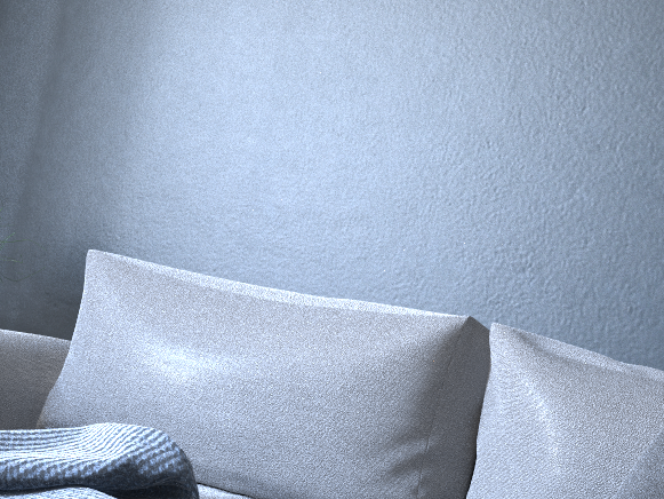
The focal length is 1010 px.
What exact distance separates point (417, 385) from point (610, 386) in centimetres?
31

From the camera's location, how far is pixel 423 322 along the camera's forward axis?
5.54ft

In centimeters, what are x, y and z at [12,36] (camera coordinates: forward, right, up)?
(273, -86, 57)

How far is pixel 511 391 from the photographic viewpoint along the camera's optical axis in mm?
1557

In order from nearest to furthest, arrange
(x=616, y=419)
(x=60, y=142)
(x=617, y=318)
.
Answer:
1. (x=616, y=419)
2. (x=617, y=318)
3. (x=60, y=142)

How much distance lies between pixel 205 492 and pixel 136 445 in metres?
0.27

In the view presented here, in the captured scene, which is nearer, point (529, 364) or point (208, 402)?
point (529, 364)

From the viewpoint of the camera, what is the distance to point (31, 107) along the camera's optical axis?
2654mm

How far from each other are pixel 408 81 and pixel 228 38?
497 millimetres

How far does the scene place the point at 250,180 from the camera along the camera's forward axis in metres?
2.28

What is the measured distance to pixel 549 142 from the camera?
196 centimetres

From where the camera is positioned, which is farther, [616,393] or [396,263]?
[396,263]

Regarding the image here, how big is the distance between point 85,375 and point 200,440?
31cm

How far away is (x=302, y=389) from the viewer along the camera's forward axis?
5.55 ft

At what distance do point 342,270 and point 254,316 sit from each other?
36 cm

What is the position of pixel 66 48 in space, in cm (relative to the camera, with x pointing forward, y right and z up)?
(262, -69, 52)

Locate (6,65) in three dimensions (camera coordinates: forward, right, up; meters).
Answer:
(2.72, -0.87, 0.49)

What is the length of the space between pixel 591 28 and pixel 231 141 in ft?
2.77

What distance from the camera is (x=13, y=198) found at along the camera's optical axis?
2.63 metres

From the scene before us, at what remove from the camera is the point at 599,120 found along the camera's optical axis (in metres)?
1.92

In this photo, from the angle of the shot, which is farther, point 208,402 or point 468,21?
point 468,21

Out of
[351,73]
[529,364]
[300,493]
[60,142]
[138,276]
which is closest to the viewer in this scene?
[529,364]

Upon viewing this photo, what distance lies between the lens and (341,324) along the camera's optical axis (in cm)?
174
